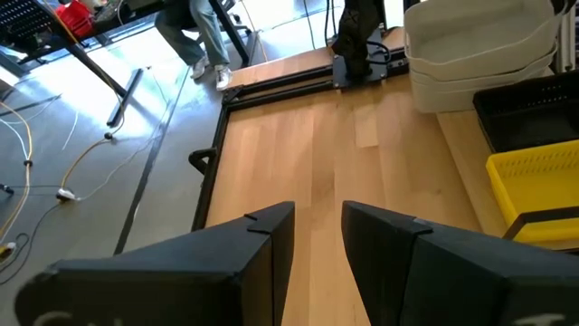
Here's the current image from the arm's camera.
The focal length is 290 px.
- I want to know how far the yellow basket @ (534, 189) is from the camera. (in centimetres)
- 40.9 cm
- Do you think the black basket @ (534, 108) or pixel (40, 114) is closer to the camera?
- the black basket @ (534, 108)
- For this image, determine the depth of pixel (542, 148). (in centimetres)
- 38.2 cm
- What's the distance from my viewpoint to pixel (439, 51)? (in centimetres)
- 55.4 cm
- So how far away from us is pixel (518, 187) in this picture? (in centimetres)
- 41.8 cm
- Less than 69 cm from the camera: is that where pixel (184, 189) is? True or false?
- false
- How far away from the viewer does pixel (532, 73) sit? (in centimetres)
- 46.6 cm
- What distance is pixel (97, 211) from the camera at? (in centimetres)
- 176.1 cm
